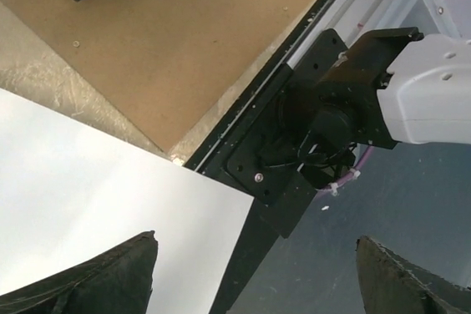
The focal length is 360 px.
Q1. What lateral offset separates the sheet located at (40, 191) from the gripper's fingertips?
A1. Left 16.9 cm.

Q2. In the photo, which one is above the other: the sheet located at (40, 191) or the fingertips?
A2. The sheet located at (40, 191).

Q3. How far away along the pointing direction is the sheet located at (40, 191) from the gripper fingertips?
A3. Approx. 9.3 cm.

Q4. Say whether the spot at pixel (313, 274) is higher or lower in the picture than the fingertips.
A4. Lower.

